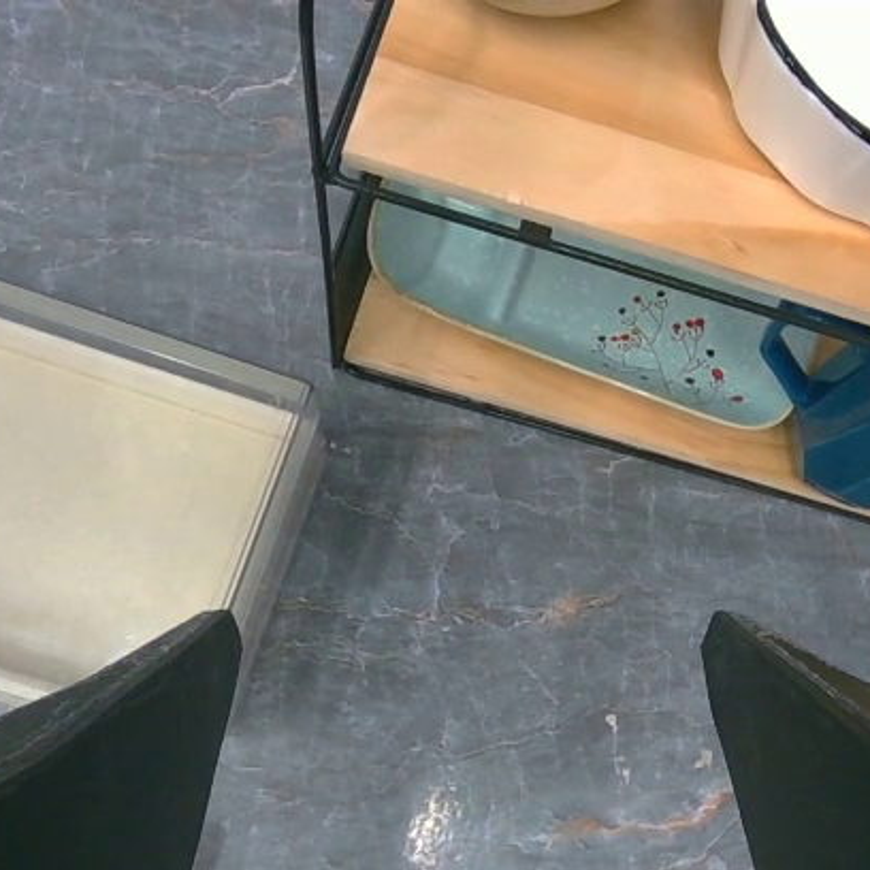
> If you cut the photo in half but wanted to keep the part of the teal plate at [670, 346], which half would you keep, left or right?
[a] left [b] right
b
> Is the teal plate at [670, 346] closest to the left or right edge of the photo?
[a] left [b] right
b
